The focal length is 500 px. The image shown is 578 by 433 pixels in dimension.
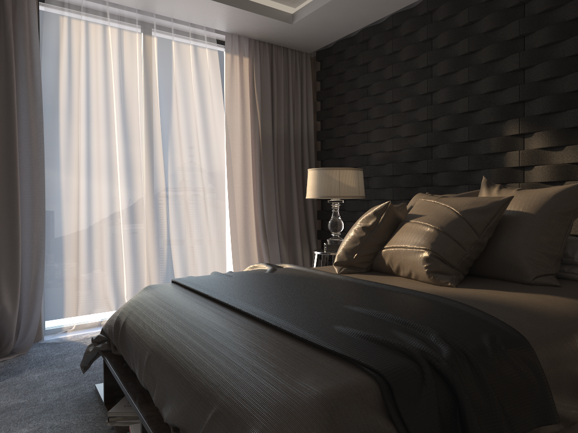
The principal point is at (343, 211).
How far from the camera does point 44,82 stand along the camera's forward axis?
11.4 ft

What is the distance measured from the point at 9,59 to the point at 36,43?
0.24m

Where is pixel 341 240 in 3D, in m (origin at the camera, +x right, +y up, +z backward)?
(-0.02, -0.22, -3.83)

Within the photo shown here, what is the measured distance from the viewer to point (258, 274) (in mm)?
2453

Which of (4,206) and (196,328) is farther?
(4,206)

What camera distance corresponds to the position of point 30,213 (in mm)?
3346

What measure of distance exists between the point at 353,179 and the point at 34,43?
2405mm

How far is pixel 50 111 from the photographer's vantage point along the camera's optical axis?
3507 millimetres

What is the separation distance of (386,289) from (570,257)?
0.94 meters

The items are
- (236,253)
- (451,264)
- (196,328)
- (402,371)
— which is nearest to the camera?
(402,371)

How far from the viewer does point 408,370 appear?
1.23 meters

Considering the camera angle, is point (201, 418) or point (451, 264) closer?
point (201, 418)

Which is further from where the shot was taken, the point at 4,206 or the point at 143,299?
the point at 4,206

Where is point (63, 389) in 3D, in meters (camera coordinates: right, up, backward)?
(-1.48, -0.94, -2.62)

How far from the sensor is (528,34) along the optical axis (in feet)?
9.86

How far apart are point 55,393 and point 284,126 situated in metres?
3.03

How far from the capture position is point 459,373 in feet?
4.22

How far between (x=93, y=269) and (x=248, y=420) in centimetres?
305

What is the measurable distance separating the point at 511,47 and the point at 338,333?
2.41m

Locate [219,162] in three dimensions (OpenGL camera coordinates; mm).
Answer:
(-1106, 436, -4421)

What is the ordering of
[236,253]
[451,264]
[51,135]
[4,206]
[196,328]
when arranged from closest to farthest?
[196,328], [451,264], [4,206], [51,135], [236,253]

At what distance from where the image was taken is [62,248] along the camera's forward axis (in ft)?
11.7

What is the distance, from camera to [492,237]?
2.34 metres
